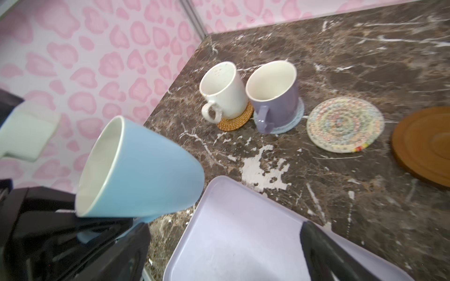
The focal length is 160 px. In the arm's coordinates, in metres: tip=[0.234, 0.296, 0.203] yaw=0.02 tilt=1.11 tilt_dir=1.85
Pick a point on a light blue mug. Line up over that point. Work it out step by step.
Light blue mug: pixel (143, 179)
Spot straight below the gripper: (281, 241)
Offset right in the image ≈ -0.063 m
Offset up in the image ≈ 0.036 m
Image right, in the arm's axes = (cos(yaw), sin(yaw)) = (cos(0.02), sin(0.02)) = (1.000, 0.020)
Image up, in the arm's axes = (-sin(yaw), cos(yaw)) = (-0.020, 1.000)
Move = offset right × image right + offset up × image up = -0.063 × (1.000, 0.020) + 0.036 × (-0.020, 1.000) = (-0.064, 0.035) m
Target = tip + move = (0.234, 0.296) + (-0.064, 0.035) = (0.170, 0.331) m
Length of the move = √((-0.064)² + 0.035²) = 0.073 m
Lined up already (within 0.02 m)? 0.073 ≥ 0.02, so no
